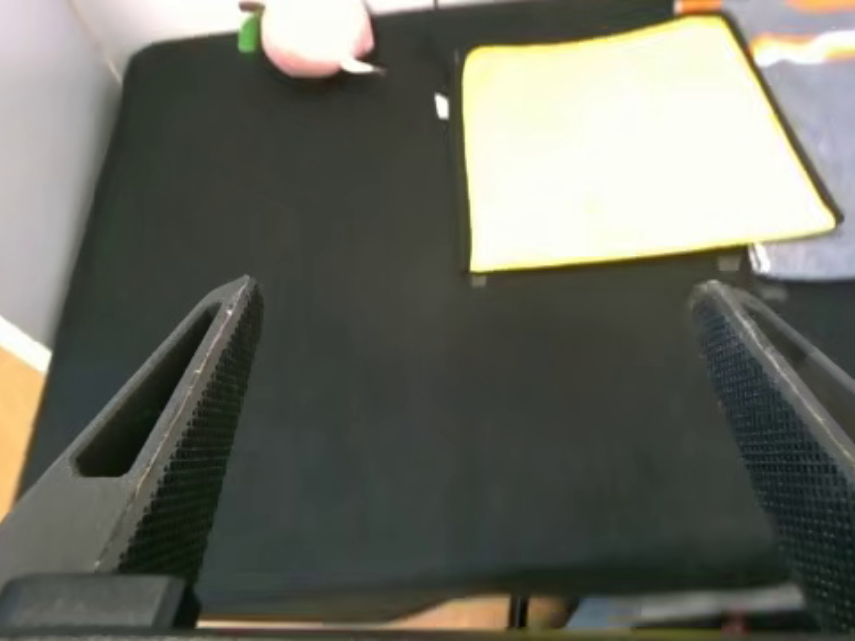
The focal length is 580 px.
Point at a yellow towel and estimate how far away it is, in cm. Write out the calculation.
Location: (633, 161)
Endpoints: (466, 163), (778, 122)
Size in pixels = √((778 - 466)² + (163 - 122)²) = 315 px
Real size ≈ 28.0 cm
Depth = focal length · real size / size in pixels = 580 · 28.0 / 315 = 51.6 cm
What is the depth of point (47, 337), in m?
0.486
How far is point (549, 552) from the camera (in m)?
0.369
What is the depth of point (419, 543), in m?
0.378
